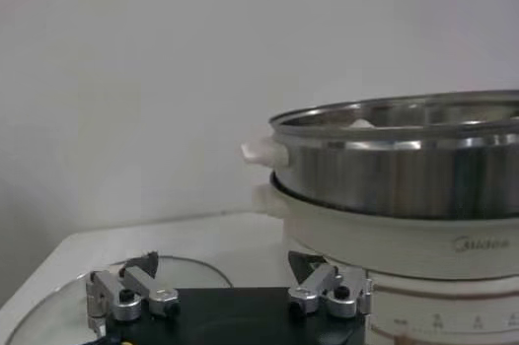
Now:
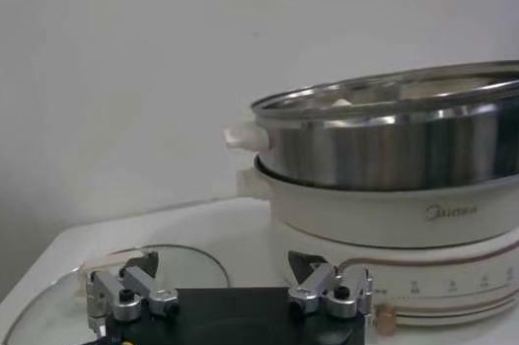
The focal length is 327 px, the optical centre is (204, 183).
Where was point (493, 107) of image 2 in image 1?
out of view
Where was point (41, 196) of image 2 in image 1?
[49, 199]
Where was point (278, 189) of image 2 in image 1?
[294, 208]
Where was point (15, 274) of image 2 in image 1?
[17, 276]
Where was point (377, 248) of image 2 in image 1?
[398, 277]
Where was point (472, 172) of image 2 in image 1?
[502, 206]
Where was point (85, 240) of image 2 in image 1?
[90, 246]
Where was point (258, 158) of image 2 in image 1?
[274, 174]
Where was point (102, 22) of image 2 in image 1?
[122, 29]
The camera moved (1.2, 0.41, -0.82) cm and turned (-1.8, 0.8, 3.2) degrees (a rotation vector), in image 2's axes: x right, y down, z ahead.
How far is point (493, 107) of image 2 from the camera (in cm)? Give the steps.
In image 1: out of view, so can't triangulate
Estimated depth ≈ 23.4 cm
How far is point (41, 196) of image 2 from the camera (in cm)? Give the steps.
In image 1: (49, 199)
Lens distortion: small
Corrected for the turn = (49, 199) rotated by (1.8, -0.8, -3.2) degrees = (44, 198)
Shift in x = 44 − 41 = 3 px, too small to triangulate
Estimated depth ≈ 71.4 cm
